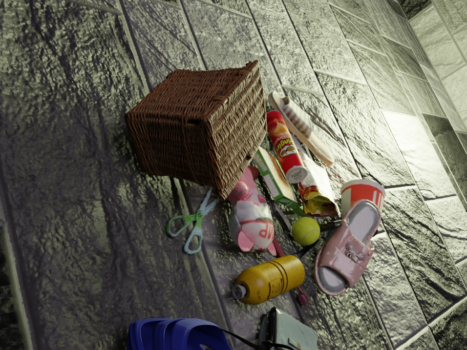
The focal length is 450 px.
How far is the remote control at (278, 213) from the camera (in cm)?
97.9
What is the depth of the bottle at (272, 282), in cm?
86.4
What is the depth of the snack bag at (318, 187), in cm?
110.8
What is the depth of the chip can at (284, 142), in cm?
109.2
